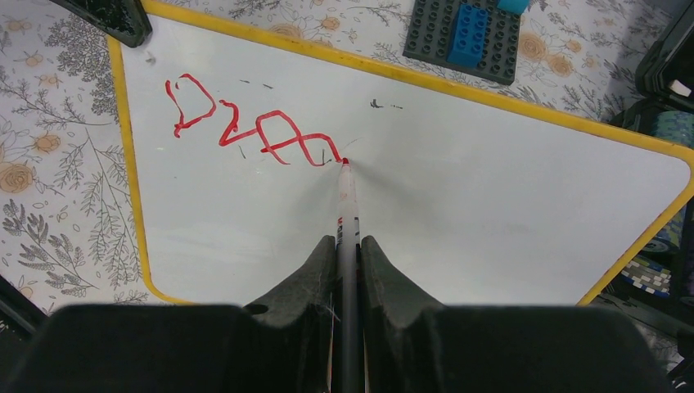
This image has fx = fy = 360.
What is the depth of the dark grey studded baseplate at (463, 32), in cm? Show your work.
Real size ≈ 12.4 cm
Endpoints: (411, 17), (516, 47)
Size in the image = sqrt((516 - 411)^2 + (47 - 17)^2) = 109 px
Distance = focal length * real size / size in the image = 360 * 12.4 / 109 = 41.0 cm
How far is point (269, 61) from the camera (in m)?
0.164
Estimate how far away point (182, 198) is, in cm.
21.5
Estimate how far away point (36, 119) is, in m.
0.328
